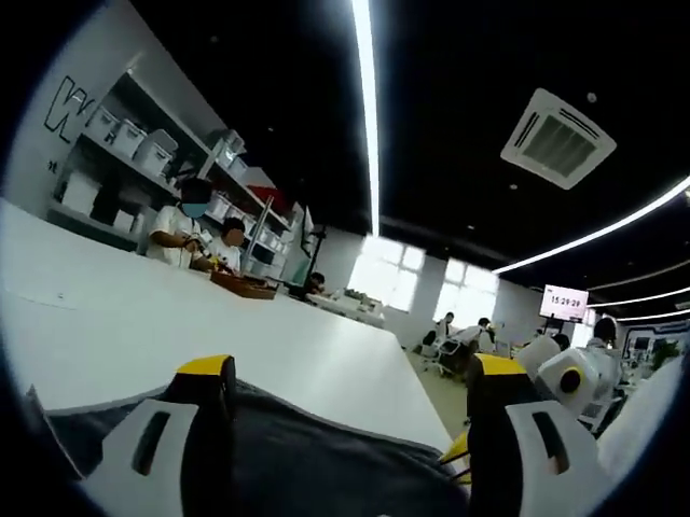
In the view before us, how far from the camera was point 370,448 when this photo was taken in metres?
0.195

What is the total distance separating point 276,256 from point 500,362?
4558 millimetres

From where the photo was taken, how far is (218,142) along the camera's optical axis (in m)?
1.979

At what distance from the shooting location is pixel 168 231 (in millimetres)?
1157

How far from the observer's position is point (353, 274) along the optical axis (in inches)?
212.56

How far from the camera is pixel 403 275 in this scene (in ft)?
17.785

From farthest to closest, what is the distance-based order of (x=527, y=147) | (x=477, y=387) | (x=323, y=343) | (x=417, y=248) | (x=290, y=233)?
(x=417, y=248)
(x=290, y=233)
(x=527, y=147)
(x=323, y=343)
(x=477, y=387)

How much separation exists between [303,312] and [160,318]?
0.906 metres

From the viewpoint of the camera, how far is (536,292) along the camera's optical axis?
5176 mm

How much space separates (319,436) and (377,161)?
2.884 metres

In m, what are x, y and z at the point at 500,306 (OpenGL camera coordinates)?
(4.179, -1.346, -5.185)

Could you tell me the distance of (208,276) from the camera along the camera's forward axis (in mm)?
1086

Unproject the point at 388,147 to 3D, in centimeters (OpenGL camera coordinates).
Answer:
(49.6, 139.3, -260.6)

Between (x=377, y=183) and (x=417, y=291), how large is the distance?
3.141 meters

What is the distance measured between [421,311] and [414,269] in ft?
3.433

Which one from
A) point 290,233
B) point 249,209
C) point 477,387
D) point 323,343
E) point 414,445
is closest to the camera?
point 477,387

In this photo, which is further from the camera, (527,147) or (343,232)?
(343,232)

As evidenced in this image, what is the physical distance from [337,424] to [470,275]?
614.1cm

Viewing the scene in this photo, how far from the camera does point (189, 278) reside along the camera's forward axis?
31.16 inches

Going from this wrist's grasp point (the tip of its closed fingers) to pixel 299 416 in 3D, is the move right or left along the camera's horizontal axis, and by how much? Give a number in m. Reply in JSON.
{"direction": "left", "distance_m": 0.059}

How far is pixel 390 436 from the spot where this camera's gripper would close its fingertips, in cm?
22.3

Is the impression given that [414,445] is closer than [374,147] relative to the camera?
Yes

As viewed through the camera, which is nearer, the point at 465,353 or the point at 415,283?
the point at 465,353

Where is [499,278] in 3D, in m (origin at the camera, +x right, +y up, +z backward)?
(4.249, -0.587, -5.418)

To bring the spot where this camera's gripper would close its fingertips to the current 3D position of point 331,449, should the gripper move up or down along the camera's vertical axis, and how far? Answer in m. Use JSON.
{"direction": "down", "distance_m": 0.156}

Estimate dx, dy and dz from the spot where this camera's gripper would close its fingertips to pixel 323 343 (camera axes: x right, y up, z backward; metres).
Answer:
(-0.078, -0.222, -0.566)

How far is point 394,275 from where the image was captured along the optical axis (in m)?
5.408
